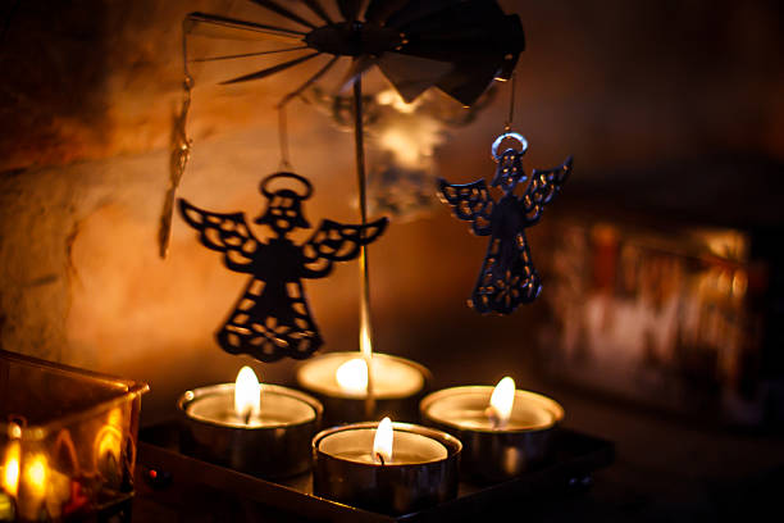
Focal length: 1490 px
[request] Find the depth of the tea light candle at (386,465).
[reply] Somewhere near 37.6 cm.
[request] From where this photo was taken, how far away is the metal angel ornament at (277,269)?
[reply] That's 38.8 cm.
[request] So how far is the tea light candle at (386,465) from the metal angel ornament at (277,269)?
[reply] They're about 5.8 cm apart.
